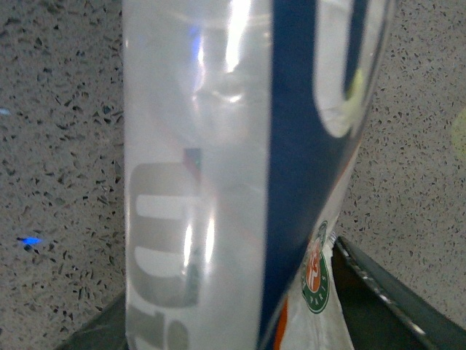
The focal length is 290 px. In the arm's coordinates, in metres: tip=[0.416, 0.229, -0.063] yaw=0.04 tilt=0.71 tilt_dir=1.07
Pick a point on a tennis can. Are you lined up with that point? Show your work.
Tennis can: pixel (219, 168)
Where the gripper would land, going straight down: (226, 234)
Error right in the picture ≈ -0.026 m
Error up in the picture ≈ 0.021 m
Picture right, in the arm's axes = (cos(yaw), sin(yaw)) = (cos(0.04), sin(0.04)) = (0.999, 0.040)
Picture up, in the arm's axes = (-sin(yaw), cos(yaw)) = (-0.040, 0.999)
Move = error right × picture right + error up × picture up = -0.026 × (0.999, 0.040) + 0.021 × (-0.040, 0.999) = (-0.027, 0.020) m
Goal = tip + move = (0.416, 0.229) + (-0.027, 0.020) = (0.389, 0.249) m
Length of the move = √((-0.027)² + 0.020²) = 0.034 m
Lined up (within 0.02 m)? 0.034 ≥ 0.02, so no
